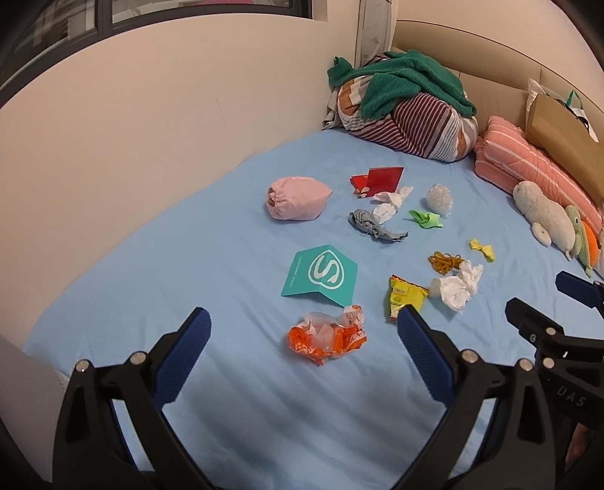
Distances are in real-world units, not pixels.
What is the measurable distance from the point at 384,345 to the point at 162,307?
0.344 meters

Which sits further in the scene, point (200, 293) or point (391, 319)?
point (200, 293)

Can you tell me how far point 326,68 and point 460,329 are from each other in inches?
37.31

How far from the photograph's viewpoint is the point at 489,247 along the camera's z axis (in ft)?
1.235

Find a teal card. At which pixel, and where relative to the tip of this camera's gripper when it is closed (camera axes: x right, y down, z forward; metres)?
[321,274], offset (0.025, 0.007, 0.192)

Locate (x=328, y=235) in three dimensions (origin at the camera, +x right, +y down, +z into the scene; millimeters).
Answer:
(47, -19, 429)

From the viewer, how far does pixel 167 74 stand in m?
0.355

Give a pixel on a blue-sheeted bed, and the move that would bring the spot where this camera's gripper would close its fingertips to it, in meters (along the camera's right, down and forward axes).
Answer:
(211, 260), offset (-0.164, -0.007, 0.263)

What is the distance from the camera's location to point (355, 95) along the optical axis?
71.8cm

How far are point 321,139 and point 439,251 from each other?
59.2 cm

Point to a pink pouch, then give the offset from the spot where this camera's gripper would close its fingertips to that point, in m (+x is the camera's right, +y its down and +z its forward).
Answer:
(298,199), offset (-0.008, -0.118, 0.283)

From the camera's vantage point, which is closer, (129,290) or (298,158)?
(129,290)

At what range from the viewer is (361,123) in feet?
2.425

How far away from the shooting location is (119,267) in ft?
1.260

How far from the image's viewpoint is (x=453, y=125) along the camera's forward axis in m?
0.545

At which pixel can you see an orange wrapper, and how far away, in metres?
(327, 336), 0.250 metres

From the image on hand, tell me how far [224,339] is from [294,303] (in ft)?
0.375

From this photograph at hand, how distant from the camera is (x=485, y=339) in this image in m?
0.257

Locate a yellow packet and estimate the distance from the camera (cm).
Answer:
(404,298), 30.6 cm

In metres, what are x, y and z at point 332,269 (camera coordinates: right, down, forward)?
(0.043, 0.036, 0.338)

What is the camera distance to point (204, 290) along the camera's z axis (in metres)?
0.347

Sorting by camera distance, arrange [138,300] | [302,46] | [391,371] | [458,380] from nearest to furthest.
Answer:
[458,380] < [391,371] < [138,300] < [302,46]
